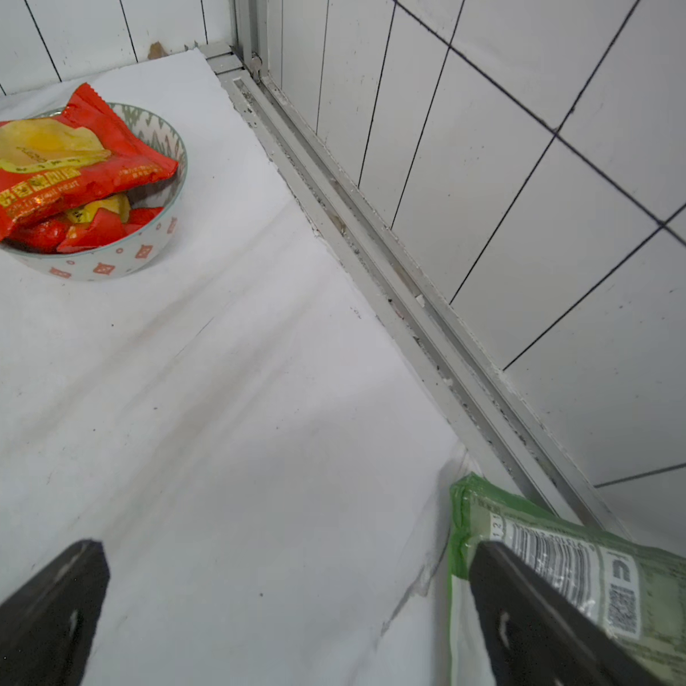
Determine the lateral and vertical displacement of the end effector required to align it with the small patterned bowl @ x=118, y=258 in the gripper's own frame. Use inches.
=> Left by 3.6 in, up by 1.4 in.
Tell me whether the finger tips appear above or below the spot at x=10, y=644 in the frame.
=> Above.
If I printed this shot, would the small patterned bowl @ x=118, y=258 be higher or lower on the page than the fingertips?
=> Higher.
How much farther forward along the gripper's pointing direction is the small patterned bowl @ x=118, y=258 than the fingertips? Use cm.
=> ~13.7 cm.
